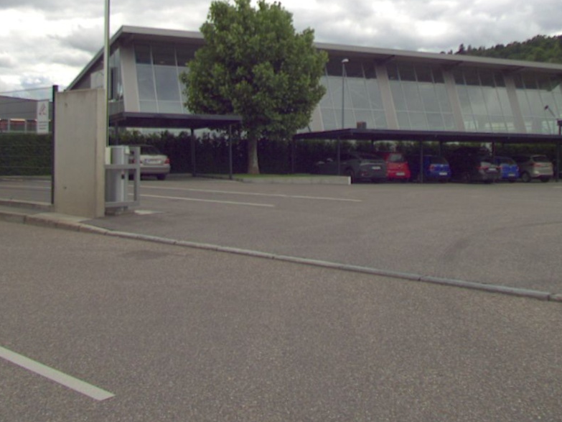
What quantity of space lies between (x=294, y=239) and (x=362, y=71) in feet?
168

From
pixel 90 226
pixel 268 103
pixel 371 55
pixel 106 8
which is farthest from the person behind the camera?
pixel 371 55

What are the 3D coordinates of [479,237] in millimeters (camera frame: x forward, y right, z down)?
(10049, 2718, 337)

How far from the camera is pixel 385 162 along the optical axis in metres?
35.6

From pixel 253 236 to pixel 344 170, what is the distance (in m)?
24.4

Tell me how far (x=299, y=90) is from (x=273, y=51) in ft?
7.33

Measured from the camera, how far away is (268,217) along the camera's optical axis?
41.5ft

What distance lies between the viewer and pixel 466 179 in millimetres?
37681

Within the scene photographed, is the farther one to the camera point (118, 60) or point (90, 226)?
point (118, 60)

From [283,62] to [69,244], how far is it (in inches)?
1005

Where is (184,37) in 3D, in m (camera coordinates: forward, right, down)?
(49.68, -6.85, -11.96)

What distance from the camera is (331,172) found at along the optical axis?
35.2 meters

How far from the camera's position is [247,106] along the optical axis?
32.6 meters

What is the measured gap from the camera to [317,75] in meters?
34.6

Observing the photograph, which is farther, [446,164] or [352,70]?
[352,70]

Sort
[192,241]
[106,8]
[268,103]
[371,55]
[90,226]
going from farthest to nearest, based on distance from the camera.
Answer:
[371,55]
[268,103]
[106,8]
[90,226]
[192,241]

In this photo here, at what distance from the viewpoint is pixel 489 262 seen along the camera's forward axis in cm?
816

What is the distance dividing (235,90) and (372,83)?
2970 centimetres

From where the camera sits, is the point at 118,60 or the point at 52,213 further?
the point at 118,60

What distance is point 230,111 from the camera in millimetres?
33472

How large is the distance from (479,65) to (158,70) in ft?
99.7

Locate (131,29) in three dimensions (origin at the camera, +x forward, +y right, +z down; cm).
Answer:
(4784, -1024, -1206)

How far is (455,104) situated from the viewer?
6340 centimetres
